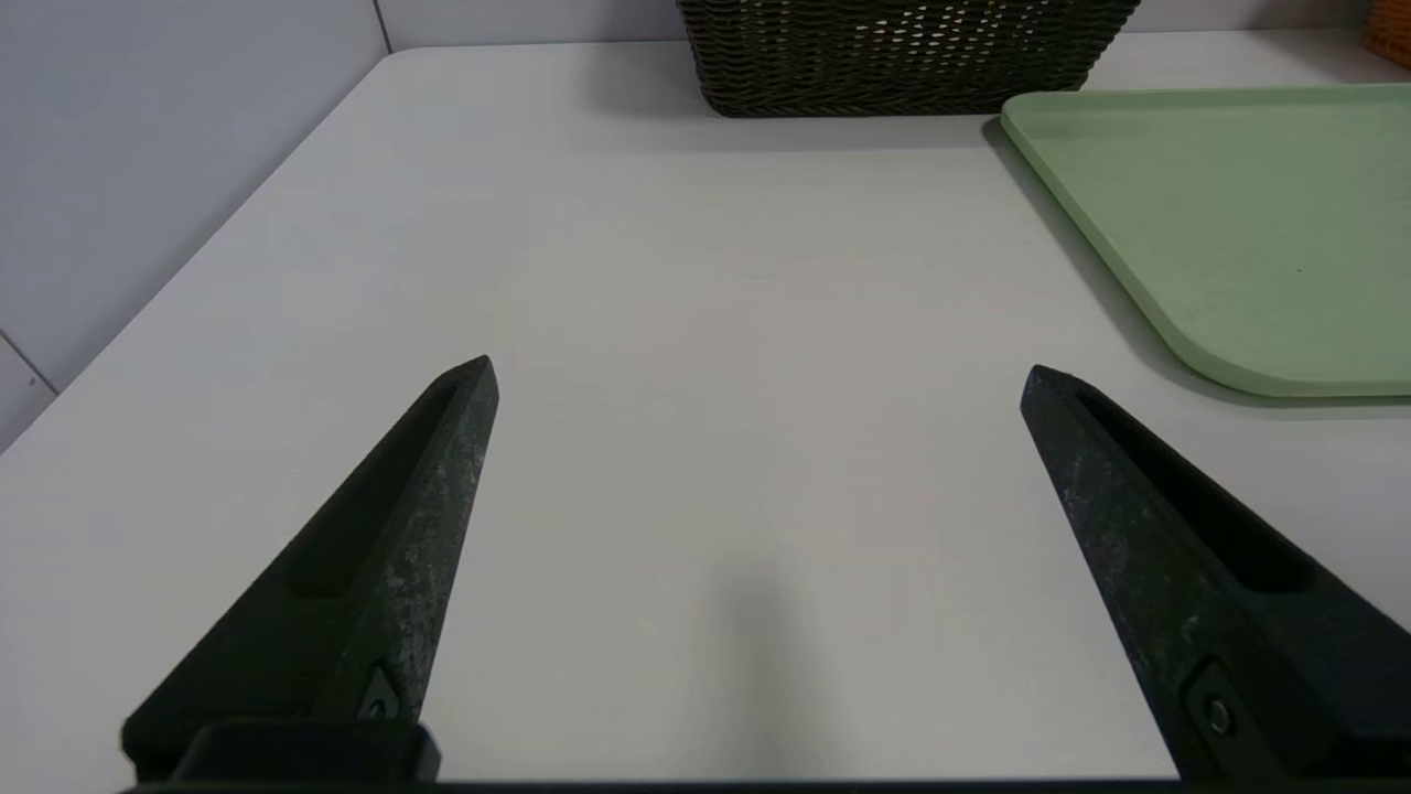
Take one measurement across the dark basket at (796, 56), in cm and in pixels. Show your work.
Actual size ≈ 24.1 cm
Edge pixels: (695, 57), (1097, 57)
Size in pixels = 1097 - 695 = 402 px
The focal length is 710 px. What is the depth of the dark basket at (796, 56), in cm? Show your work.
Depth = focal length * actual size / size in pixels = 710 * 24.1 / 402 = 42.6 cm
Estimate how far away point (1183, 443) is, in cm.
23.6
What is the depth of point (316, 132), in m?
0.45
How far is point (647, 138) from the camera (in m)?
0.43
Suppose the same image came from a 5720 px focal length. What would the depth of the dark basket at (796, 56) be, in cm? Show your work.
Depth = focal length * actual size / size in pixels = 5720 * 24.1 / 402 = 342.9 cm
